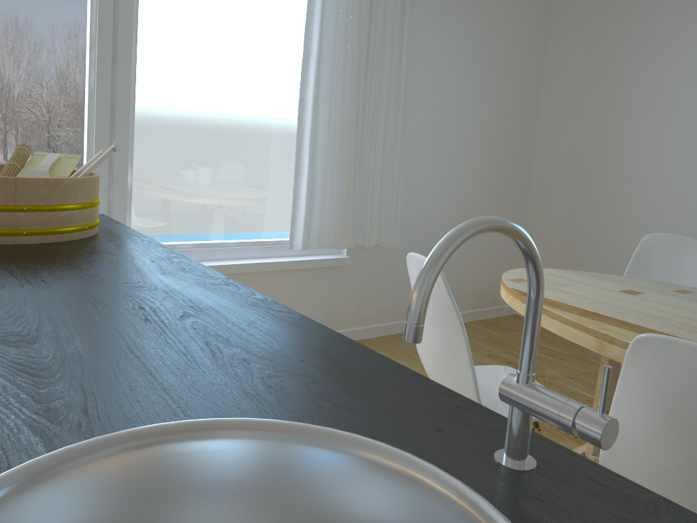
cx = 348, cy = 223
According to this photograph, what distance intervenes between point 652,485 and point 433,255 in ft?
3.72

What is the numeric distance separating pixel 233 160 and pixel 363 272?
109 centimetres

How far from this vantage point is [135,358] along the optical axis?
679mm

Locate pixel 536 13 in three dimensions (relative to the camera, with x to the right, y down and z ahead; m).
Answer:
(1.35, -1.51, 4.33)

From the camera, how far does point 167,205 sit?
3.01 metres

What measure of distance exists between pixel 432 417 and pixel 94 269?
732mm

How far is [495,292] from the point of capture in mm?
4541

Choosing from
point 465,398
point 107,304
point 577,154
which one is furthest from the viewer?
point 577,154

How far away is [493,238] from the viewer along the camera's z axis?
14.5 ft

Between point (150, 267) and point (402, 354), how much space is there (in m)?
2.65

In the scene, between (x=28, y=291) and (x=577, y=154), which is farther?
(x=577, y=154)

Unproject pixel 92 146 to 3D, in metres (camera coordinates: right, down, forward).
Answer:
(-1.17, -0.35, 2.74)

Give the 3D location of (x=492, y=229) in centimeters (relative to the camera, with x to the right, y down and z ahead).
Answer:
(11, 0, 45)

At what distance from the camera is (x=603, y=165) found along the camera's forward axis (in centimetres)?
412

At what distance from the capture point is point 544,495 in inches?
18.5

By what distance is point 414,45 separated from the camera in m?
3.70

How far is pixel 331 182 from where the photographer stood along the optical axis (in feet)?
11.0

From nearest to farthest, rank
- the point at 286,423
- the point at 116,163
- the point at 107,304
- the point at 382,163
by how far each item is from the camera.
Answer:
1. the point at 286,423
2. the point at 107,304
3. the point at 116,163
4. the point at 382,163

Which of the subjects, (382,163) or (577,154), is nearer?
(382,163)

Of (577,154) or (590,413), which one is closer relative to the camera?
(590,413)

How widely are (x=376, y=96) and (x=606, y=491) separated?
3.14m

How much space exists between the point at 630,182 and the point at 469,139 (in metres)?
1.09

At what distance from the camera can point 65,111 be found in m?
2.67
